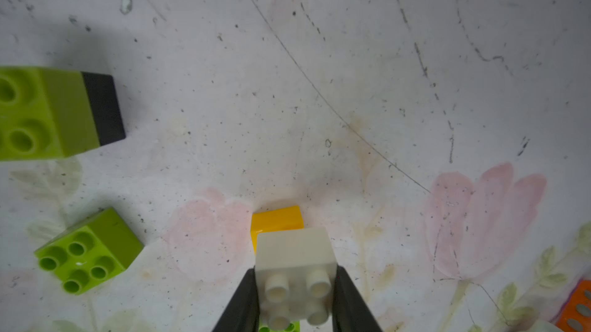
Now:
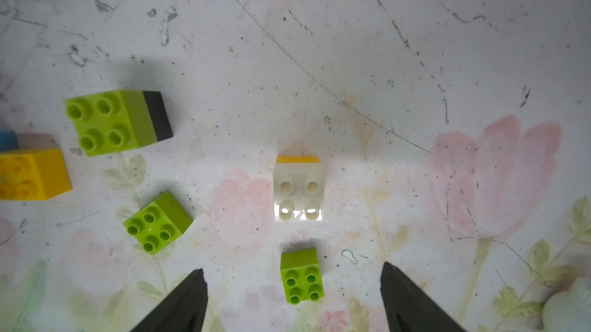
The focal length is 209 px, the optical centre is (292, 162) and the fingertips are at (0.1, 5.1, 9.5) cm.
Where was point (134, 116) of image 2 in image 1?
[61, 110]
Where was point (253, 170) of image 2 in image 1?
[230, 192]
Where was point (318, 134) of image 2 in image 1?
[315, 159]
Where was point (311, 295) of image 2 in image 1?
out of view
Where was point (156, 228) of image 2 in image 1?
[86, 262]
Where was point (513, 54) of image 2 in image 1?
[520, 102]
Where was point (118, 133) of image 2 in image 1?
[29, 134]
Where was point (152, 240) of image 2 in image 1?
[78, 277]
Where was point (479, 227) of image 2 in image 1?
[461, 269]
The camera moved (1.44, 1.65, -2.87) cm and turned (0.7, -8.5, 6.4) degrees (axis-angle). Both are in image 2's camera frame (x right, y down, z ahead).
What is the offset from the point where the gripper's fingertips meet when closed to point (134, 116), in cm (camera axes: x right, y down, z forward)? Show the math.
In image 1: (61, 110)
Lens distortion: small
With the camera's turn undone = (61, 110) rotated by (-0.7, 8.5, -6.4) degrees = (117, 140)
Parallax in y = 140 - 116 = 24 px
Pixels from centre = 140 - 162 = -22 px
Depth = (focal length * move down - pixels from centre * move ahead) / parallax = (209 * 1.65 - (-22) * (-2.87)) / 24 = (344.85 - 63.14) / 24 = 281.71 / 24 = 11.7 cm
Right of the camera ≈ -8.8 cm
Down from the camera ≈ -2.4 cm
Offset = (right, down, depth) - fingertips = (-8.8, -2.4, 11.7) - (0.1, 5.1, 9.5) = (-8.9, -7.5, 2.2) cm
Is that point where the fingertips would close? no
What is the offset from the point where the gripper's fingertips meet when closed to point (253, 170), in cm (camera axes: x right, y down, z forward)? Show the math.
In image 1: (230, 192)
Lens distortion: small
With the camera's turn undone = (230, 192) rotated by (-0.7, 8.5, -6.4) degrees = (266, 198)
Parallax in y = 198 - 170 = 28 px
Pixels from centre = 198 - 162 = 36 px
Depth = (focal length * move down - pixels from centre * move ahead) / parallax = (209 * 1.65 - 36 * (-2.87)) / 28 = (344.85 - (-103.32)) / 28 = 448.17 / 28 = 16.0 cm
Right of the camera = (x - centre x) * depth / focal length = (253 - 292) * 16.0 / 209 = -3.0 cm
Down from the camera = (y - centre y) * depth / focal length = (170 - 162) * 16.0 / 209 = 0.6 cm
Offset = (right, down, depth) - fingertips = (-3.0, 0.6, 16.0) - (0.1, 5.1, 9.5) = (-3.1, -4.5, 6.5) cm
Is that point where the fingertips would close? no
